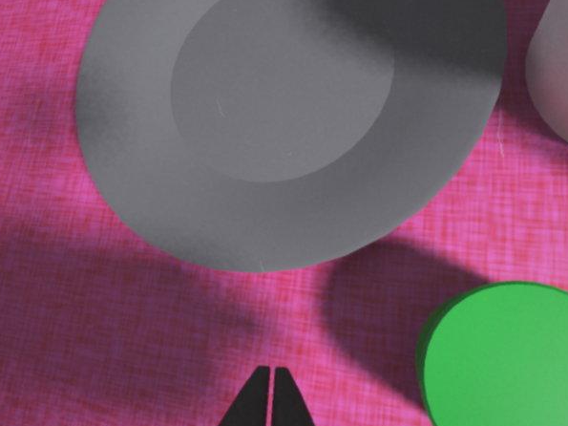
[request] The cylinder near (510, 364) and the plate near (284, 111): which is further from the camera? Use a full sentence.
[reply] Of the cylinder near (510, 364) and the plate near (284, 111), the more distant from the viewpoint is the plate.
[request] Does pixel (550, 138) appear closer to the camera than pixel (248, 97) in this picture?
[reply] Yes.
[request] Give me the depth of pixel (192, 123). Use a full sentence.
[reply] The camera sees pixel (192, 123) at a depth of 21.0 centimeters.
